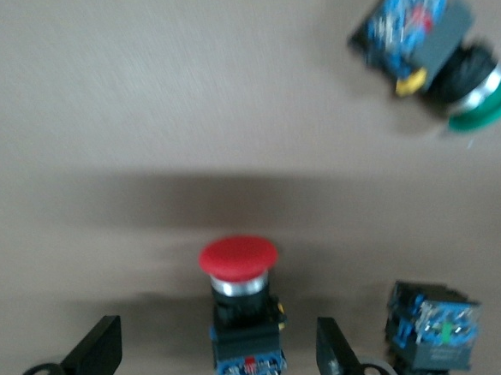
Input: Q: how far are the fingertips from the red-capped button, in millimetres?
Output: ~37 mm.
